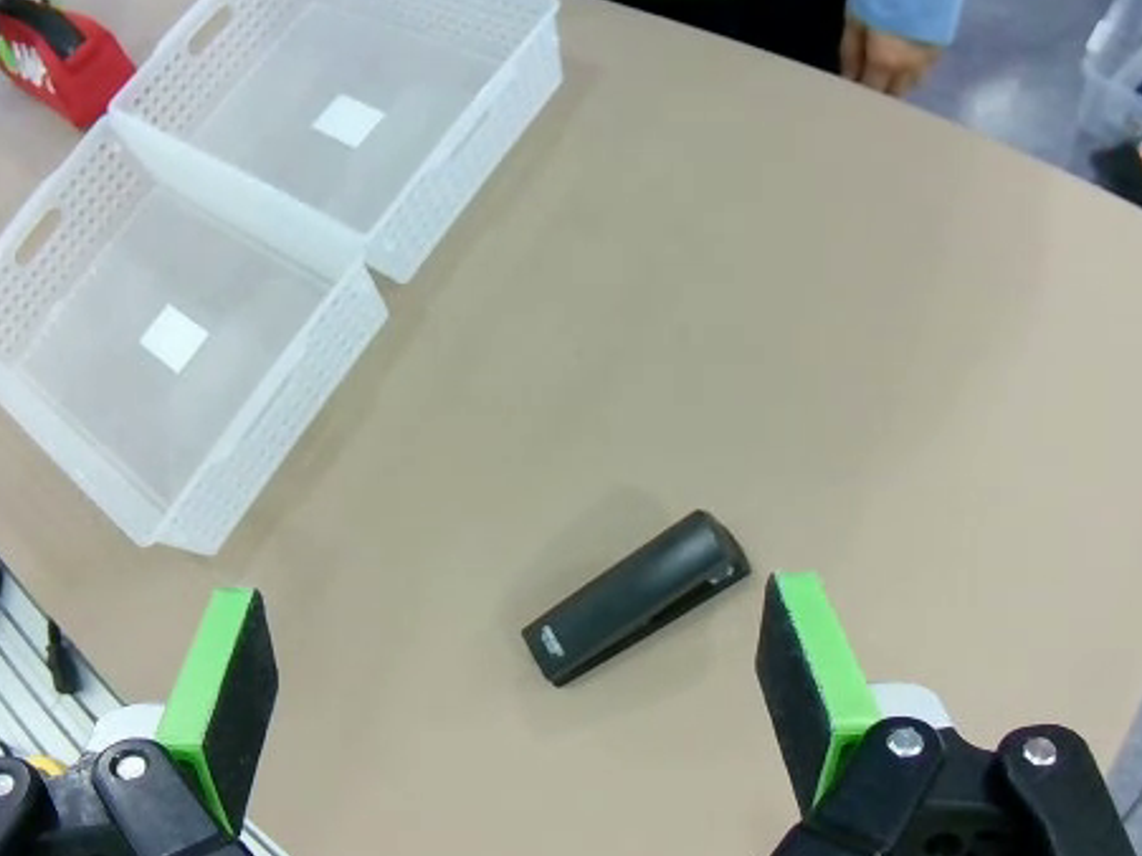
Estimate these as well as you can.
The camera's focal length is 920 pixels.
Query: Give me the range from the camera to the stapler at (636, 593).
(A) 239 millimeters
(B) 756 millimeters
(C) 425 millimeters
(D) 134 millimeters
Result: C
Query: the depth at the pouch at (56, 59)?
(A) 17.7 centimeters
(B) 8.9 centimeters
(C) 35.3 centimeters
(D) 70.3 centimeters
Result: D
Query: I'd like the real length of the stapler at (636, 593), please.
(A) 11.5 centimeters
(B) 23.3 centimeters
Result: A
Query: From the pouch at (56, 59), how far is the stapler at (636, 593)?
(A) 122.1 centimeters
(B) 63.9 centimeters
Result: B
